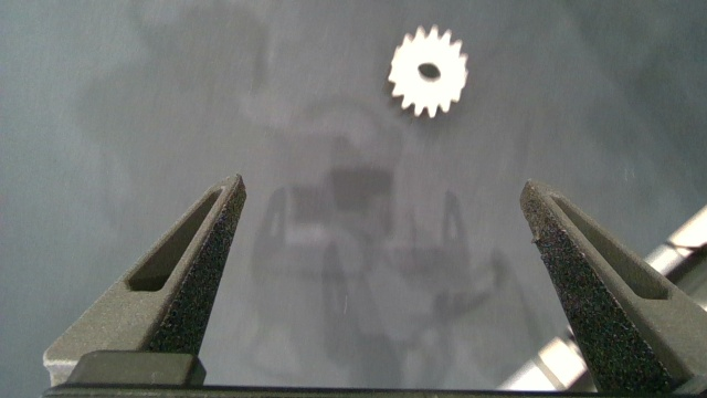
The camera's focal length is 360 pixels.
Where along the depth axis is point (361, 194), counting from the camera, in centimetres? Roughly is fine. 21
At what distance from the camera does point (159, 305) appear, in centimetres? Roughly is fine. 7
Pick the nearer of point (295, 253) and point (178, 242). point (178, 242)
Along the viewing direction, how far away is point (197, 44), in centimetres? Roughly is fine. 20
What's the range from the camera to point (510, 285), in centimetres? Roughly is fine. 23
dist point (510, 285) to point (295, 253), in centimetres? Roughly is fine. 14
